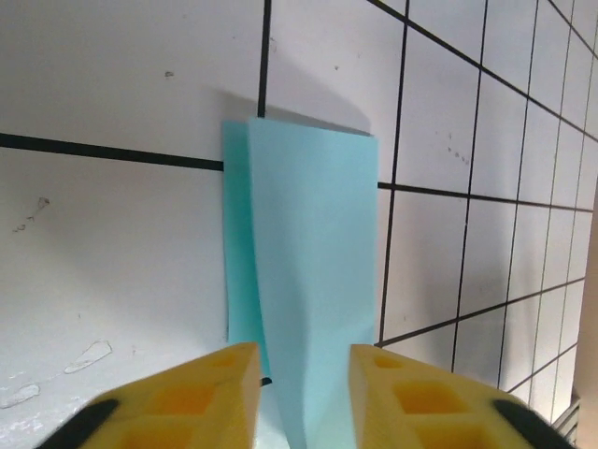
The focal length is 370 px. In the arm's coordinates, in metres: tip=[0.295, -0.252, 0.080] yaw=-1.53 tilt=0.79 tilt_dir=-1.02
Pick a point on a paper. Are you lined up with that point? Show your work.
Paper: pixel (313, 263)
Going straight down, the gripper lands at: (182, 298)
Gap right in the picture ~ 0.069 m
Gap up in the picture ~ 0.005 m
Picture right, in the arm's axes = (cos(yaw), sin(yaw)) = (cos(-1.53), sin(-1.53)) = (0.041, -0.999)
Picture up, in the arm's axes = (-sin(yaw), cos(yaw)) = (0.999, 0.041)
Move = gap right * picture right + gap up * picture up = 0.069 * (0.041, -0.999) + 0.005 * (0.999, 0.041) = (0.008, -0.069) m
Goal = tip + move = (0.295, -0.252) + (0.008, -0.069) = (0.303, -0.321) m
Length of the move = sqrt(0.008**2 + (-0.069)**2) = 0.069 m
Lined up (within 0.02 m)? 0.069 >= 0.02, so no
